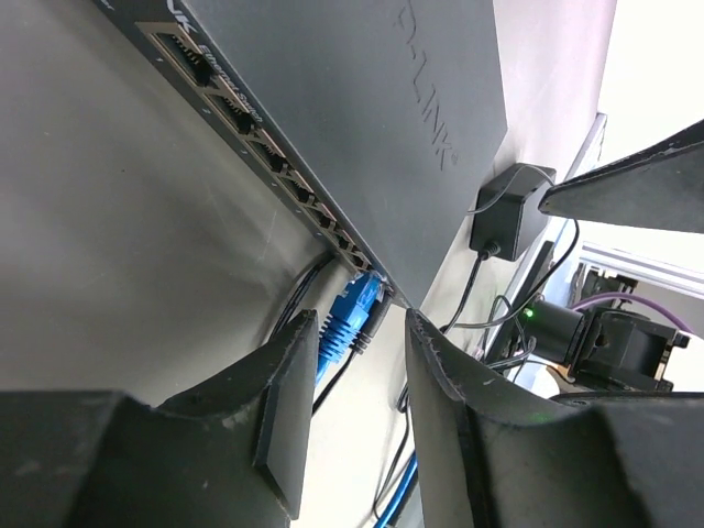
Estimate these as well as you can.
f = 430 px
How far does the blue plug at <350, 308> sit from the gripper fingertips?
0.5 cm
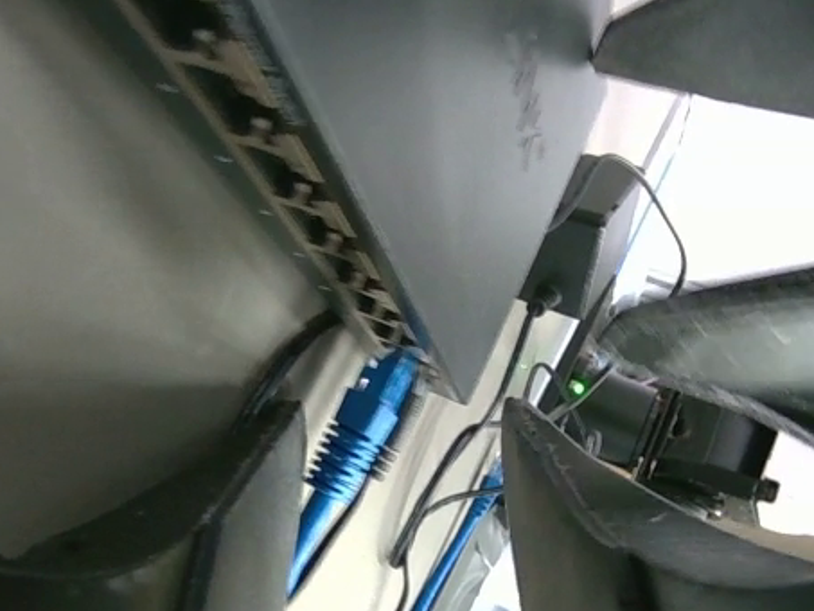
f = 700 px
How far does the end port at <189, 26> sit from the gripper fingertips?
9.6 cm
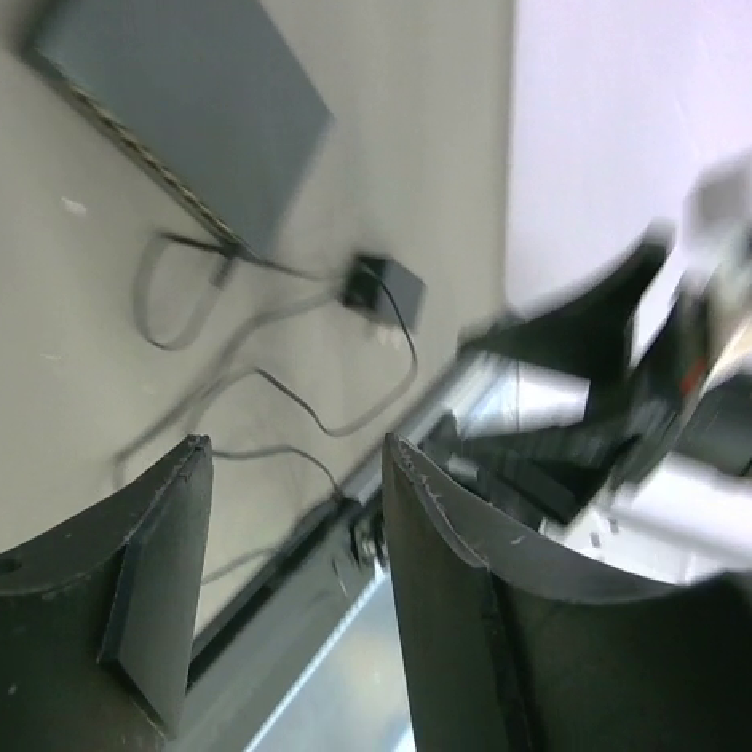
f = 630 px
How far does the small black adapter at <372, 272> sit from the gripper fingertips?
33.7 cm
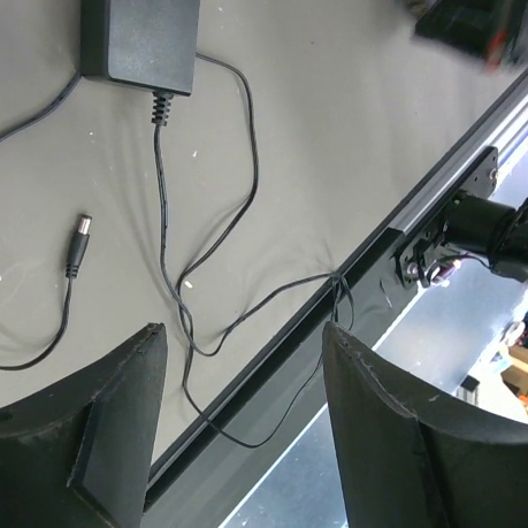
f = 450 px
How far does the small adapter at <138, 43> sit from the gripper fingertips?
13.5 cm
